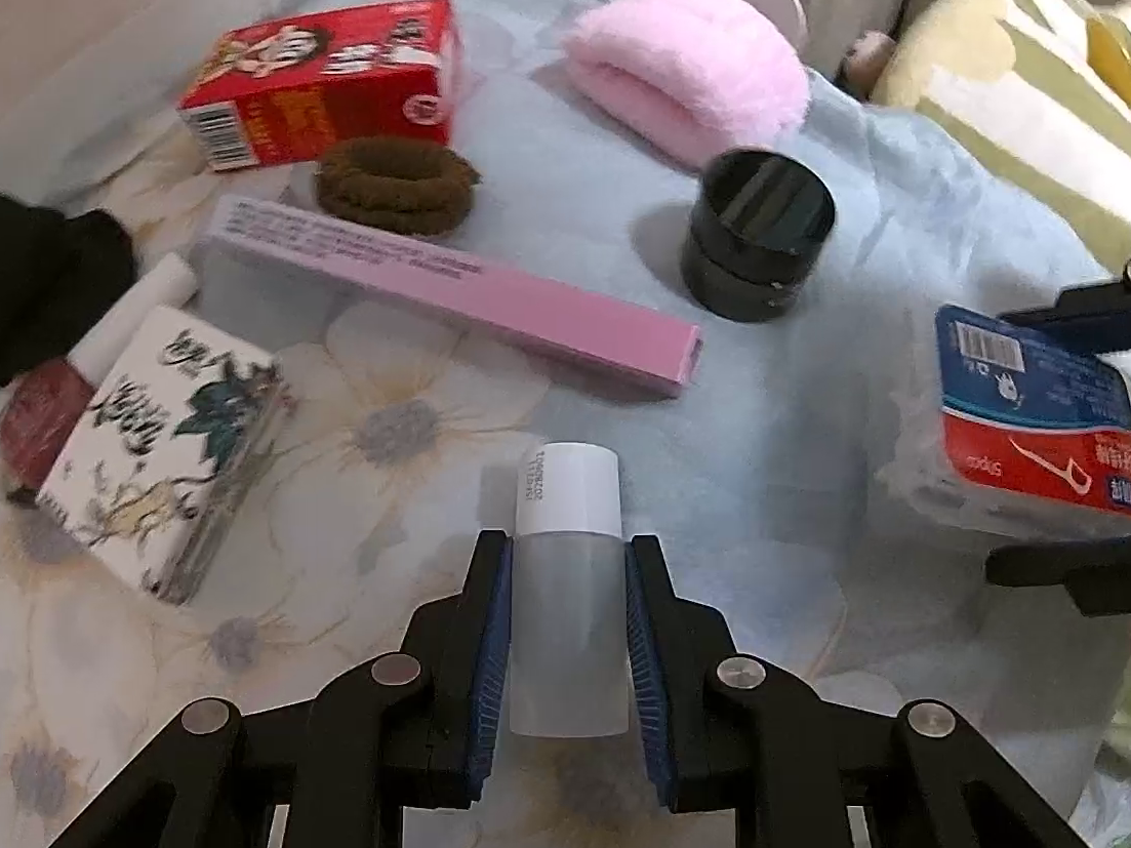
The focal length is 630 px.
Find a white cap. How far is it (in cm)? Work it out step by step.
Position in the image: (568, 491)
Edge pixels: (517, 488), (618, 490)
Apparent size = sqrt((618 - 517)^2 + (490 - 488)^2) = 101 px
True size ≈ 1.9 cm
Depth = focal length * true size / apparent size = 630 * 1.9 / 101 = 11.9 cm
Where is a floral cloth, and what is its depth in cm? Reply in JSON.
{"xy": [386, 422], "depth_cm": 13.7}
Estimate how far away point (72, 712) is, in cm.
10.1
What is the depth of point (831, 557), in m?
0.127
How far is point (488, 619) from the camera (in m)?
0.091
